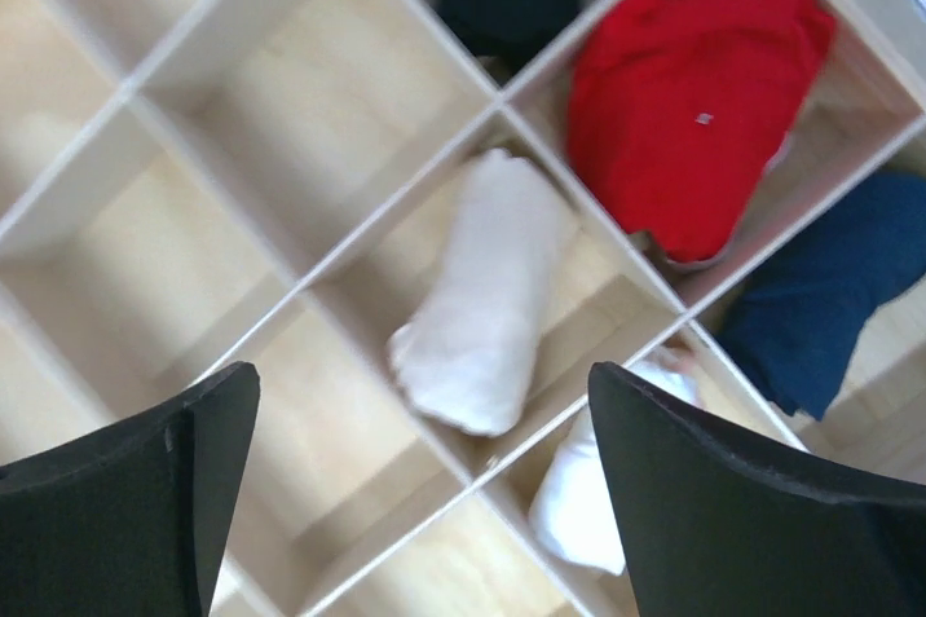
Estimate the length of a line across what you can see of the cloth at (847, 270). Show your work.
Physical size ≈ 9.6 cm
Edge pixels: (756, 384), (921, 178)
Size in pixels = sqrt((921 - 756)^2 + (384 - 178)^2) = 264 px
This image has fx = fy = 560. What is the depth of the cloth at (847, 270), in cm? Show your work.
Distance = focal length * physical size / size in pixels = 560 * 9.6 / 264 = 20.4 cm
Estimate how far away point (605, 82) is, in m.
0.215
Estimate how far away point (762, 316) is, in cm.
22.7
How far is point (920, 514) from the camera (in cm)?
4.9
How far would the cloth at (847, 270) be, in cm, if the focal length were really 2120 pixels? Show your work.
Distance = focal length * physical size / size in pixels = 2120 * 9.6 / 264 = 77.1 cm
